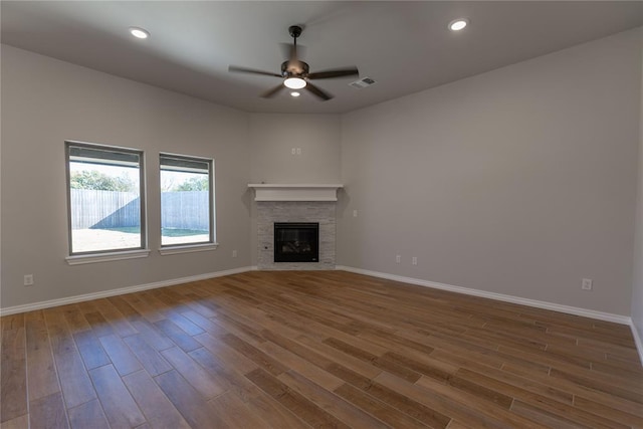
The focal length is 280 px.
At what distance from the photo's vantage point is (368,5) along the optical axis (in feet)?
8.07

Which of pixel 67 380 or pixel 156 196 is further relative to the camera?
pixel 156 196

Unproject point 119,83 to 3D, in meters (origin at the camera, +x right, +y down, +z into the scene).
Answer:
(-2.78, -1.79, 3.82)

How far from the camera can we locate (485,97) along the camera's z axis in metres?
3.71

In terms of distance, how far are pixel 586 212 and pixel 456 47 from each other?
7.59ft

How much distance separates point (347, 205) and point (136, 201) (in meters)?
3.46

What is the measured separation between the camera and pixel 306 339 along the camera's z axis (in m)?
2.55

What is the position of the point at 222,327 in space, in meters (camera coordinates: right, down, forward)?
(-1.00, 1.13, 2.80)

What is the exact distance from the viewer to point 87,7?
2479 mm

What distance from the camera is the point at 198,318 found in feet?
9.84

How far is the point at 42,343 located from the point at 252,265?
3.13 meters

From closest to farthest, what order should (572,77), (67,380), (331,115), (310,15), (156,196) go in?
(67,380) < (310,15) < (572,77) < (156,196) < (331,115)

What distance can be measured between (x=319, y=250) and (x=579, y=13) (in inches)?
177

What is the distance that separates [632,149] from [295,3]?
11.8 ft

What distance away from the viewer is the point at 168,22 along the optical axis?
105 inches

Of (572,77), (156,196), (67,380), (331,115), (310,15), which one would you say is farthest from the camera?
(331,115)

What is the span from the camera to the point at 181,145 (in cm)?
445

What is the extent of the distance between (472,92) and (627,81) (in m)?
1.47

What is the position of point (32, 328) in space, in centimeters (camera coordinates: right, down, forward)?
(-285, 112, 275)

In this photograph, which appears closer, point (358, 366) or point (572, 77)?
point (358, 366)

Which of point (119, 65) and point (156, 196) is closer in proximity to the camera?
point (119, 65)

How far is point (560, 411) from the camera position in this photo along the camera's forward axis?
1.65 meters

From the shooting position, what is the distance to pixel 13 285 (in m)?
3.11
